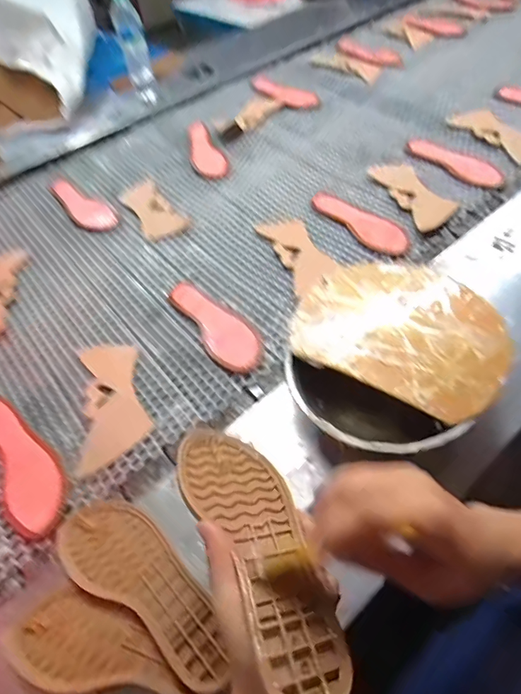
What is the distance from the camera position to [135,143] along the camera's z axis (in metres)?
1.037

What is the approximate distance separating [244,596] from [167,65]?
4.656 ft

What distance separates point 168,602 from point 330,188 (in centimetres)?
75.9

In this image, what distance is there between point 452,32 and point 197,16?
0.931 metres

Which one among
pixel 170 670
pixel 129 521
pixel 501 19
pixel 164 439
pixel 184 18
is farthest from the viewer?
pixel 184 18

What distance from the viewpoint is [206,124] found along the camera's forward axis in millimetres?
1014

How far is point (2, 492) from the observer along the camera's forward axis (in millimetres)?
544

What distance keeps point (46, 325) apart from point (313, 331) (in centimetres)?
46.6

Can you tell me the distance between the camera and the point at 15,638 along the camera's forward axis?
40.9 cm

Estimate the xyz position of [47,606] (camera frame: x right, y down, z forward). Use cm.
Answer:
(-20.8, 25.4, 42.4)

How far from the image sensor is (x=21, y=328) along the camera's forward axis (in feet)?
2.340

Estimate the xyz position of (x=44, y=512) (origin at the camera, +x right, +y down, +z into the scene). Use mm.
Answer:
(-257, 198, 516)

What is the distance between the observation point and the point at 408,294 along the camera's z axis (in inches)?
20.63

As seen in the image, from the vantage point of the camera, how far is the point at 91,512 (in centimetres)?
47.5

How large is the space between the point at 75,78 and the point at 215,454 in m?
1.131

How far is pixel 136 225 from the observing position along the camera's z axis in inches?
33.43

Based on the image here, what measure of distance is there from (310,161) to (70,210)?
521mm

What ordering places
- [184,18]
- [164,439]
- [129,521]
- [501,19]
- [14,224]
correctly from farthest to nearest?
1. [184,18]
2. [501,19]
3. [14,224]
4. [164,439]
5. [129,521]

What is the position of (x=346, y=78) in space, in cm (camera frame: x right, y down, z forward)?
(22.8, -71.5, 111.6)

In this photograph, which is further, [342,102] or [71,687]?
[342,102]

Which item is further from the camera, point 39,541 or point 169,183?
point 169,183

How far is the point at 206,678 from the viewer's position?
362 millimetres

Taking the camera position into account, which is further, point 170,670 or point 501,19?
point 501,19
